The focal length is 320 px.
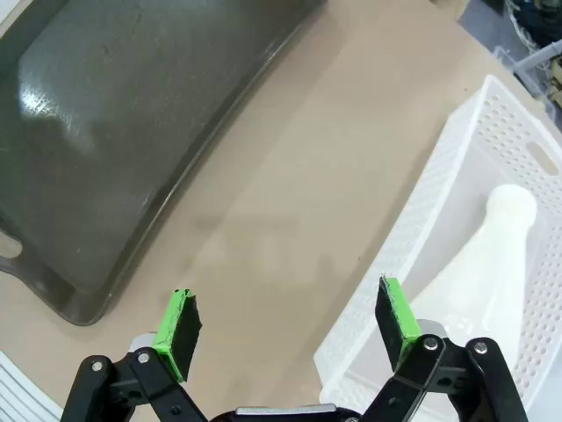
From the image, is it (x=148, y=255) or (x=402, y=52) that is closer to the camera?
(x=148, y=255)

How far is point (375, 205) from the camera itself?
26.0 cm

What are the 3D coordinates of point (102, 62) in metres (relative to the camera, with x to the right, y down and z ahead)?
(-0.163, -0.143, 0.233)

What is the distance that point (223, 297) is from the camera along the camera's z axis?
0.782ft

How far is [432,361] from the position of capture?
0.08m

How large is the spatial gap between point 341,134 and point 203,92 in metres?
0.12

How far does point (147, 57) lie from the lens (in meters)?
0.24

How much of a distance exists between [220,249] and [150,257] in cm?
5.7

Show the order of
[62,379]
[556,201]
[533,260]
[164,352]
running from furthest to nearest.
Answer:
[533,260]
[556,201]
[62,379]
[164,352]

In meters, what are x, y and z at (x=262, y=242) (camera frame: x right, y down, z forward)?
(-0.014, 0.018, 0.246)

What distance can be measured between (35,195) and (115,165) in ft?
0.28

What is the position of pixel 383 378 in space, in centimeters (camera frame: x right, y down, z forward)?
(9.0, 14.1, 24.9)

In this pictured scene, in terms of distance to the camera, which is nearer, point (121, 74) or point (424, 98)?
point (121, 74)

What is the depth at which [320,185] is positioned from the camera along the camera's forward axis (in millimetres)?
257

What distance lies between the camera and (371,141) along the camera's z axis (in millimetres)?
266

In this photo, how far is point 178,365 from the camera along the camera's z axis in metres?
0.10

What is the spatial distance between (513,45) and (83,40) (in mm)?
1840

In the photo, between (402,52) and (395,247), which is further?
(402,52)

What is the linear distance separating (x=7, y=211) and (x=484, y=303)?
402 millimetres

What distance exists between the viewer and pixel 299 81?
0.26m

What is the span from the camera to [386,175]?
265 millimetres

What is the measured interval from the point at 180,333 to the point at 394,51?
0.31 meters

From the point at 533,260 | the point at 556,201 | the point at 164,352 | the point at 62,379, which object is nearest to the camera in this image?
the point at 164,352
